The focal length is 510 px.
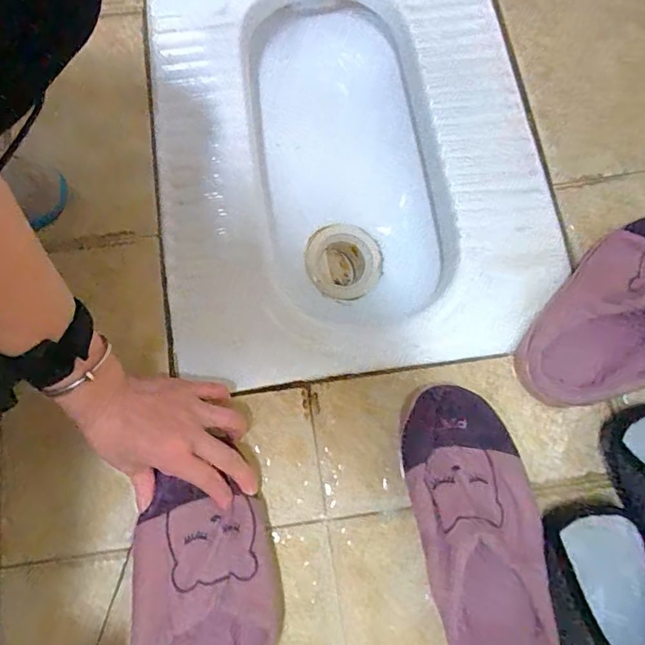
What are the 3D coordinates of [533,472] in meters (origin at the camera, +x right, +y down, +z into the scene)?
(0.192, 0.135, 0.504)

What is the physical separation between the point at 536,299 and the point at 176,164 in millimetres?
410

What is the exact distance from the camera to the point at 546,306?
529mm

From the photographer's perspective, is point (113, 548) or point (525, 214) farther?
point (525, 214)

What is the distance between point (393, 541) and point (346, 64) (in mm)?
603

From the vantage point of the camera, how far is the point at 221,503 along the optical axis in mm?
444

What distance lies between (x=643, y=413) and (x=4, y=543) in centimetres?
58.4

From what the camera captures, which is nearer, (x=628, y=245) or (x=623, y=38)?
(x=628, y=245)

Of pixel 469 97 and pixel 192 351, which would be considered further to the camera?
pixel 469 97

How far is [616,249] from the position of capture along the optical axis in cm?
52.9

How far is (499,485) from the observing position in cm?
47.9

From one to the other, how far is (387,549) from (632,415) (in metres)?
0.25

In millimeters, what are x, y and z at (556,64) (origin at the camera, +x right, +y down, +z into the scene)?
(271, -301, 588)

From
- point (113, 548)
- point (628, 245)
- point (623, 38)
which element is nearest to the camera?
point (113, 548)

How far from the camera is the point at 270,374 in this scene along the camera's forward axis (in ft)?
1.68

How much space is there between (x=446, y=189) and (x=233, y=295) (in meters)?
0.26

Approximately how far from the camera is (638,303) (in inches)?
20.02

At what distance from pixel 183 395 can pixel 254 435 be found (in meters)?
0.09

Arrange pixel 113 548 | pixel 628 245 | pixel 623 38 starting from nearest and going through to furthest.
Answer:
pixel 113 548
pixel 628 245
pixel 623 38

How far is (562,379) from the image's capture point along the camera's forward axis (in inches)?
20.08

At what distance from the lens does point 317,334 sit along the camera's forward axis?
529 millimetres

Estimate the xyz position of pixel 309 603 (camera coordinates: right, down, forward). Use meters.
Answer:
(-0.014, 0.245, 0.476)

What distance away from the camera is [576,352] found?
1.676 feet
